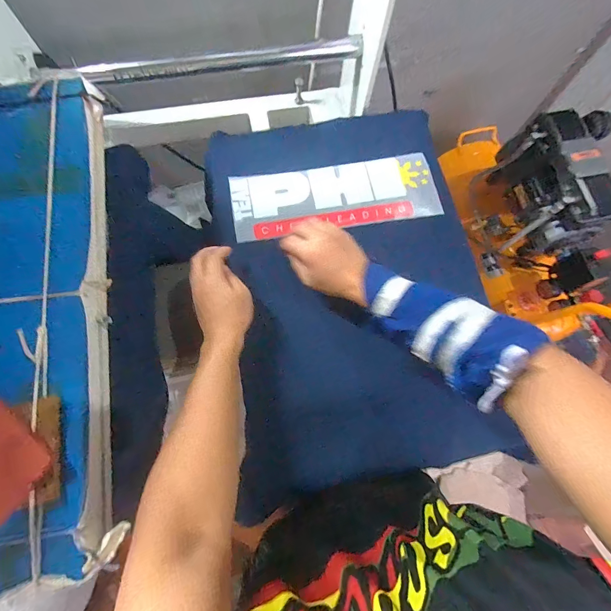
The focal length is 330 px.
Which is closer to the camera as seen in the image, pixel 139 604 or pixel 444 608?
pixel 444 608

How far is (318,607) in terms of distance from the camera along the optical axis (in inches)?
10.43

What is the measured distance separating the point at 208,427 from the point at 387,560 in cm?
20.3

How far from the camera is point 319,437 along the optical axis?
0.474 meters

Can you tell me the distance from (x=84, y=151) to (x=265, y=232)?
0.264 m

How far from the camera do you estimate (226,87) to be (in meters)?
0.796

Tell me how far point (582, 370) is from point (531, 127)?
2.385 ft

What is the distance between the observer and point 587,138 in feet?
2.436

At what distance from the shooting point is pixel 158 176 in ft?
3.497

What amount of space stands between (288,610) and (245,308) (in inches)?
11.99

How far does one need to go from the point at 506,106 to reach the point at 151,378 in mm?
1597

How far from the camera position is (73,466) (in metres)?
0.327

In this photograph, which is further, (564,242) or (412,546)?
(564,242)

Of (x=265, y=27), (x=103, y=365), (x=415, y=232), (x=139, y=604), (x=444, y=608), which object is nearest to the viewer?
(x=444, y=608)

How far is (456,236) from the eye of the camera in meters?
0.553

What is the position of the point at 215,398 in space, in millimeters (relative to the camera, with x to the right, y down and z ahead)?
(-99, 102, 364)

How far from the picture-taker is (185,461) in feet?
1.025

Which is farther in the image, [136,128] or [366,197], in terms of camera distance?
[136,128]

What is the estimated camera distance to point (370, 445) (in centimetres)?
47.6

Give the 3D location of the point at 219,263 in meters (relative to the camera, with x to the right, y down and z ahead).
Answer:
(-0.117, -0.057, 0.454)

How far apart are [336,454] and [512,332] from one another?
284mm

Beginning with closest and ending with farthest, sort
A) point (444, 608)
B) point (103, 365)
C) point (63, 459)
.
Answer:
point (444, 608)
point (63, 459)
point (103, 365)

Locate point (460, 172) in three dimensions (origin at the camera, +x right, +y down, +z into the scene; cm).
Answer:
(52.5, -44.9, 112.1)
